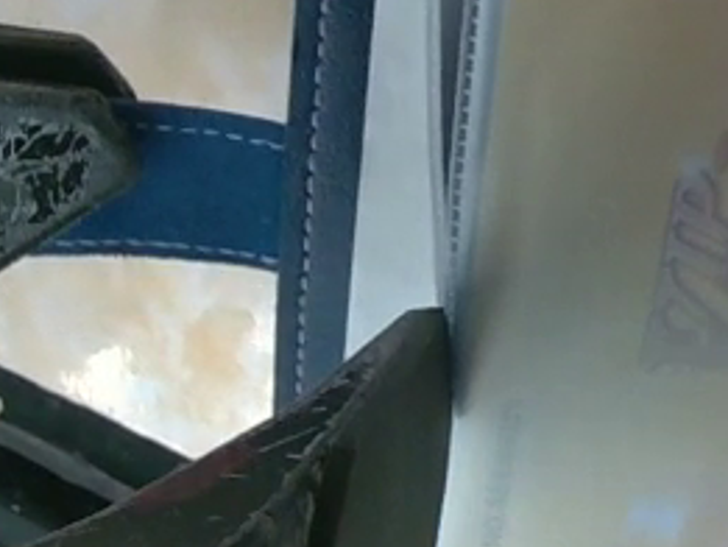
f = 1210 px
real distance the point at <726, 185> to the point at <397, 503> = 54mm
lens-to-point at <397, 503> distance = 115mm
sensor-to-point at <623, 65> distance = 133mm
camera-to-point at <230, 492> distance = 94mm
